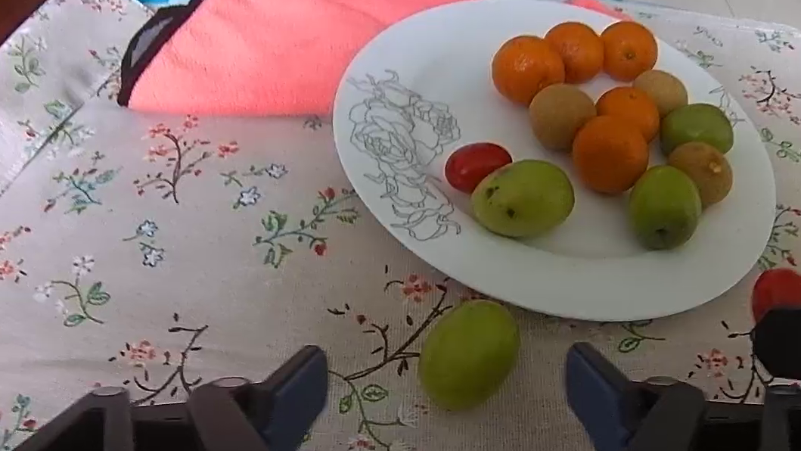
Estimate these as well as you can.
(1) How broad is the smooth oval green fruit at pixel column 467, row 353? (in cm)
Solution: 3.6
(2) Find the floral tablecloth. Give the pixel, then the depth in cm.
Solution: column 70, row 242, 20.2 cm
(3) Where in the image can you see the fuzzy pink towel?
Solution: column 238, row 60
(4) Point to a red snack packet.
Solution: no red snack packet in this image
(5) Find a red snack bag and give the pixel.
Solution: not visible
